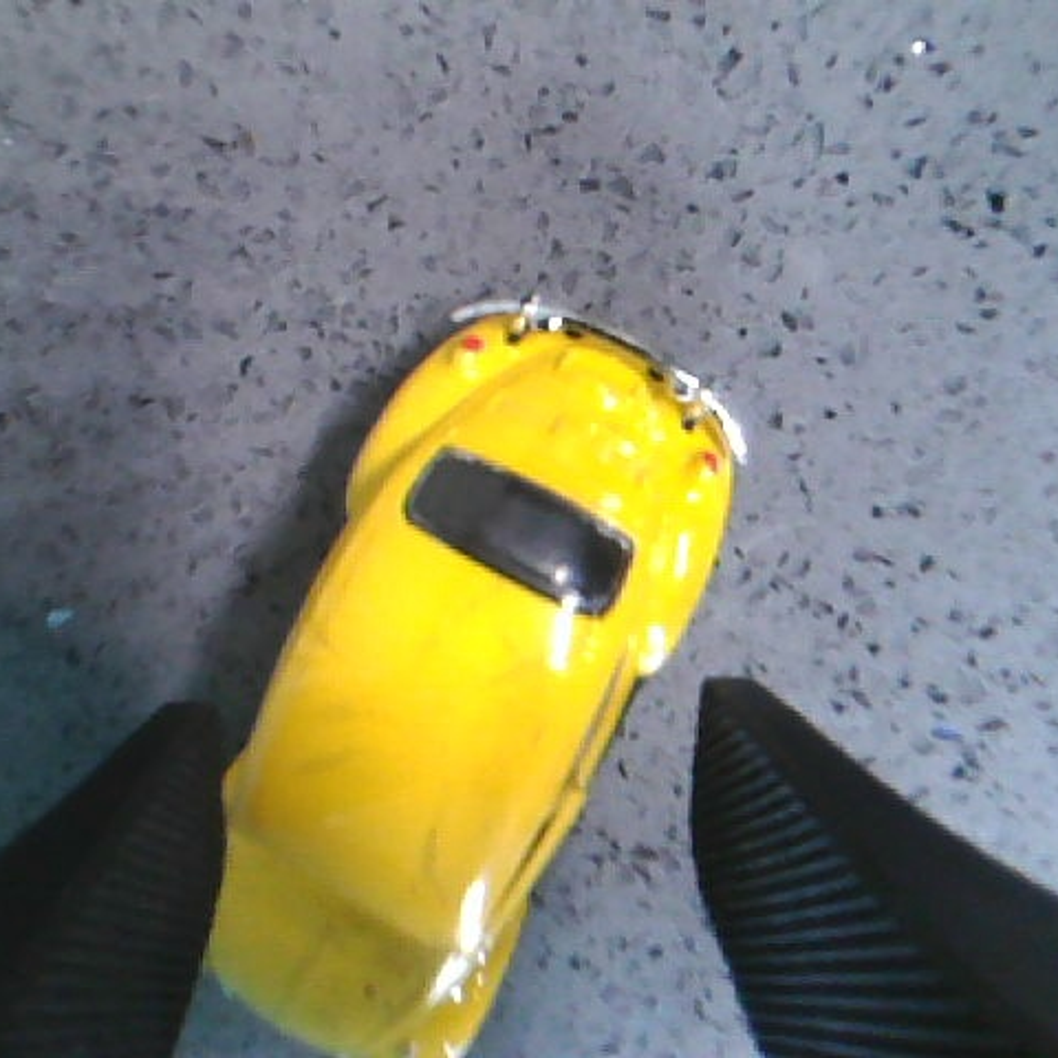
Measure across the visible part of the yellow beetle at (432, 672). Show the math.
Real size ≈ 3.9 cm
Endpoints: (303, 608), (601, 756)
Size in the image = √((601 − 303)² + (756 − 608)²) = 333 px
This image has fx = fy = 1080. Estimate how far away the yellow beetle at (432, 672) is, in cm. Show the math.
Distance from the camera = focal length × real size ÷ size in the image = 1080 × 3.9 ÷ 333 = 12.6 cm
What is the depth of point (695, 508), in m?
0.127
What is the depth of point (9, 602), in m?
0.174
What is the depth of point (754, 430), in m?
0.145
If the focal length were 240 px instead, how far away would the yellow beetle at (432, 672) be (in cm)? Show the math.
Distance from the camera = focal length × real size ÷ size in the image = 240 × 3.9 ÷ 333 = 2.8 cm
